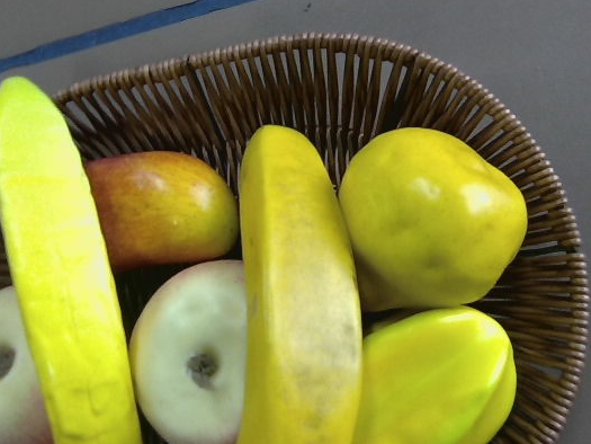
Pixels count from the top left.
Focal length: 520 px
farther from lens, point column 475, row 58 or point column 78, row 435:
point column 475, row 58
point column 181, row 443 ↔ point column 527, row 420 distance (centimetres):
14
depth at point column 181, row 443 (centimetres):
21
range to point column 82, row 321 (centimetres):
19
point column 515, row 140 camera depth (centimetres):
22
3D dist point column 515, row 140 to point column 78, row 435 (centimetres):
21
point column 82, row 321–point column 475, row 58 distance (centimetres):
22
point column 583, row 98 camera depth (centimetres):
25
